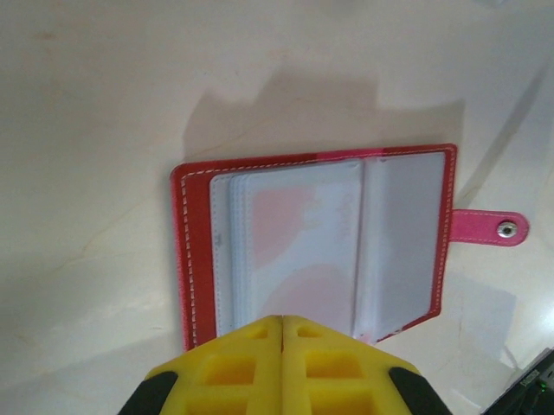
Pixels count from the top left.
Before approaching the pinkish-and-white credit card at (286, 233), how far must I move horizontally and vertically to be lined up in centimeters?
right by 0.2, up by 0.9
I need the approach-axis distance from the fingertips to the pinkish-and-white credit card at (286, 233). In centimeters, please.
3.8
